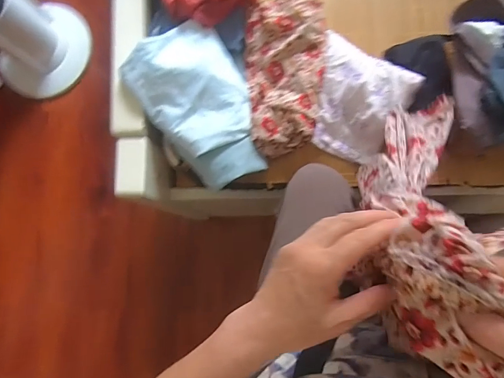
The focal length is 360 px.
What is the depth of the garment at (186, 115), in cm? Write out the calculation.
Edges: (153, 35), (247, 175)
Real span ≈ 27.6 cm
Apparent span = sqrt((247 - 153)^2 + (175 - 35)^2) = 169 px
Depth = focal length * real span / apparent span = 360 * 27.6 / 169 = 58.8 cm
